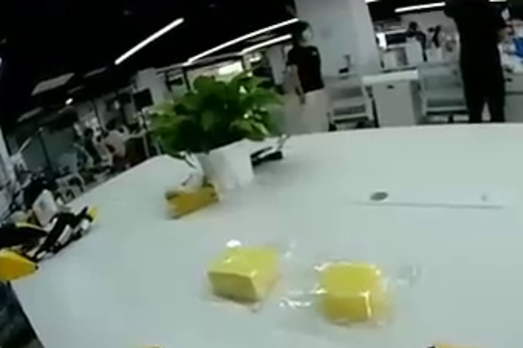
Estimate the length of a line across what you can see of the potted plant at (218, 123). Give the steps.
Physical size ≈ 27.6 cm
Edges: (194, 158), (253, 76)
Size in pixels = √((253 − 194)² + (158 − 76)²) = 101 px
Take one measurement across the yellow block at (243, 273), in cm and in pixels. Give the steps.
Physical size ≈ 9.9 cm
Edges: (209, 273), (277, 273)
Size in pixels = 277 − 209 = 68 px
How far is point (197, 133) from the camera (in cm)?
81.8
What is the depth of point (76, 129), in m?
4.79
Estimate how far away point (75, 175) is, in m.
4.80
